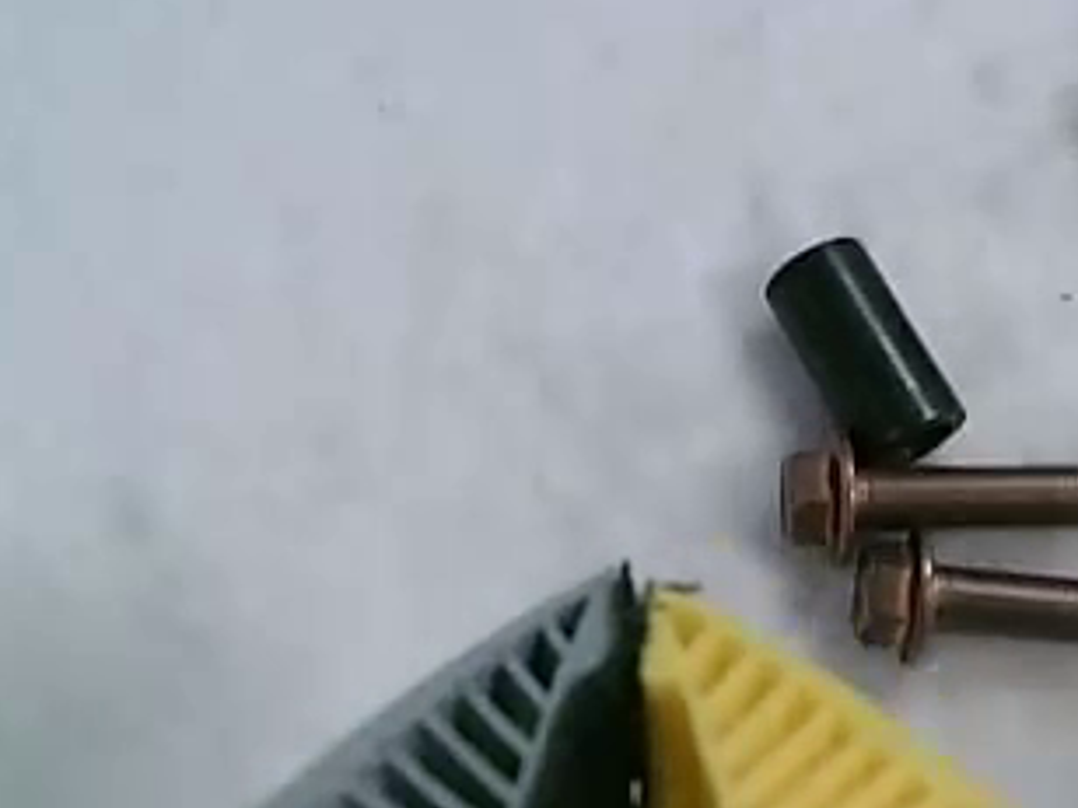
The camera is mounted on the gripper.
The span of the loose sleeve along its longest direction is 36 mm.
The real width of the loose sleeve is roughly 17 mm.
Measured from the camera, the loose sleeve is 234 mm away.
